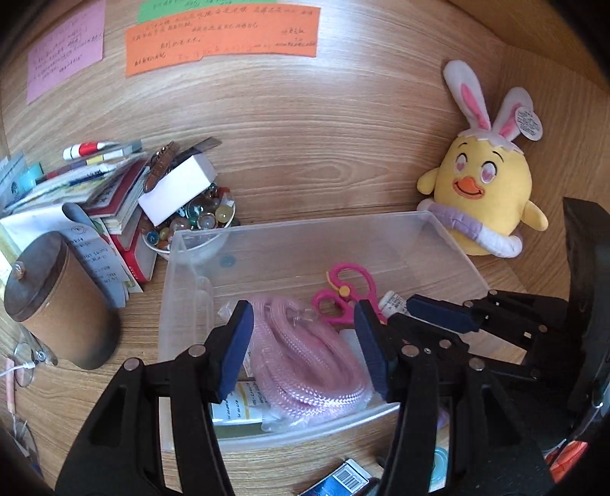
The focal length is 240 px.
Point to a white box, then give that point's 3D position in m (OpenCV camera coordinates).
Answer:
[177,188], at (-0.118, -0.054, 0.189)

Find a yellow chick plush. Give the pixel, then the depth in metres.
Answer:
(484, 190), 0.221 metres

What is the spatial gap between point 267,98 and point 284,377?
10.18 inches

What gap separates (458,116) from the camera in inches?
10.57

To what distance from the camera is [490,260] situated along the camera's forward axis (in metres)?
0.295

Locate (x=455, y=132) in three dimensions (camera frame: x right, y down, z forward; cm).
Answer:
(24.3, -18.5, 28.8)

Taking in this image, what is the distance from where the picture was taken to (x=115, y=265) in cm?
18.0

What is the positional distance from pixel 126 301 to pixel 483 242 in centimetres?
42.0

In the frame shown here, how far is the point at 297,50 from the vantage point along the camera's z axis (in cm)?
18.4

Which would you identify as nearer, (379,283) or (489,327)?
(489,327)

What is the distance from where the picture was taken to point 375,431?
0.142m

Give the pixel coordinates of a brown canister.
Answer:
[57,301]

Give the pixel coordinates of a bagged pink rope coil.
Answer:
[309, 355]

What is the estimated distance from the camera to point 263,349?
0.135 metres

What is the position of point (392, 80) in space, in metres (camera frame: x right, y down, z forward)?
(0.108, -0.208, 0.224)

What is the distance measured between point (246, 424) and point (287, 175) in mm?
271

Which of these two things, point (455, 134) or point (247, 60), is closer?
point (247, 60)

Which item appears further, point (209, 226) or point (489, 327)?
point (209, 226)

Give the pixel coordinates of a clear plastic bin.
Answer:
(266, 237)

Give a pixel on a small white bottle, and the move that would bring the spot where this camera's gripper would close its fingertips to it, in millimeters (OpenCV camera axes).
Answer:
[392,303], offset (80, 17, 69)

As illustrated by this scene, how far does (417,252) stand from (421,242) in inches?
0.64

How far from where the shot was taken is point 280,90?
21.5 cm

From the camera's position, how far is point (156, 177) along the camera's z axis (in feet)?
0.545
